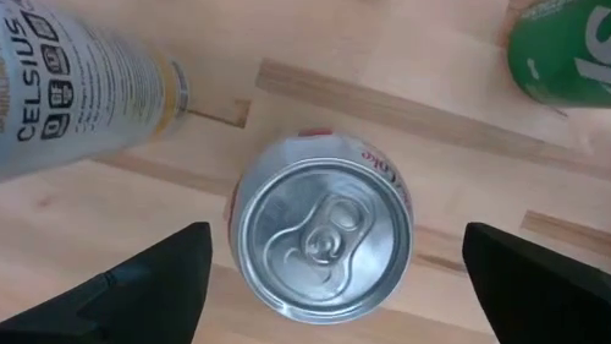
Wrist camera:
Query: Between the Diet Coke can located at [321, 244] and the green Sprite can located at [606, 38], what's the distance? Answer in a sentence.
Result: The distance of the Diet Coke can located at [321, 244] from the green Sprite can located at [606, 38] is about 14.0 cm.
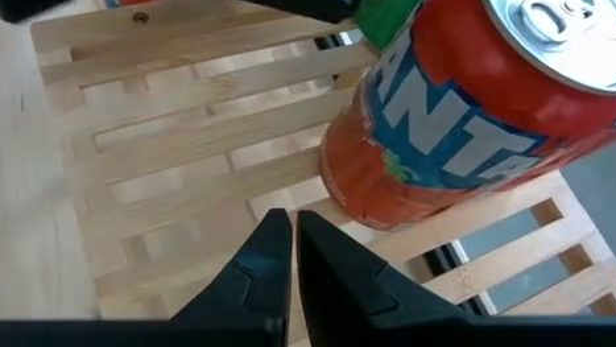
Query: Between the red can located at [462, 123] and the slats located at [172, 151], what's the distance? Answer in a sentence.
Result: The distance of the red can located at [462, 123] from the slats located at [172, 151] is about 13.1 cm.
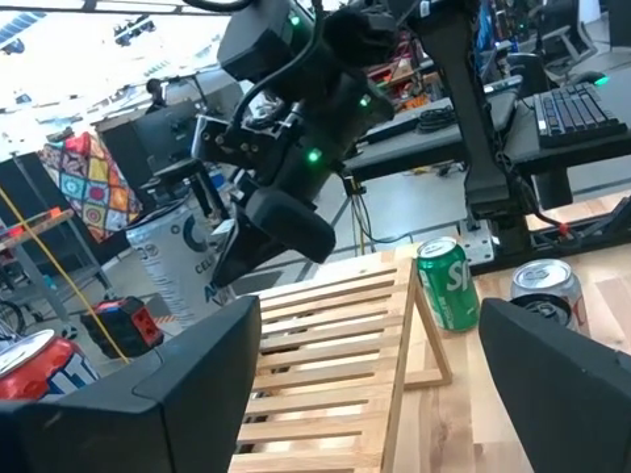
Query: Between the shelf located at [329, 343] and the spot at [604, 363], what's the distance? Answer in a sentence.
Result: The distance of the shelf located at [329, 343] from the spot at [604, 363] is about 32.1 cm.
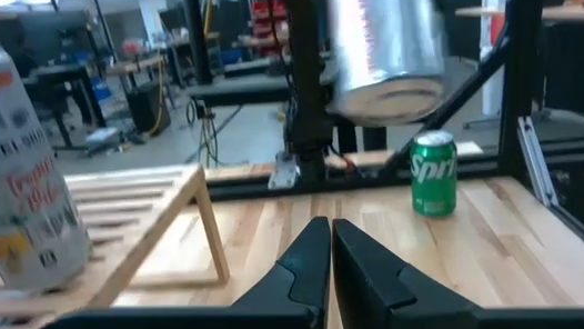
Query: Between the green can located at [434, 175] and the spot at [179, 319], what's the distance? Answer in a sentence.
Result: The distance of the green can located at [434, 175] from the spot at [179, 319] is about 52.8 cm.
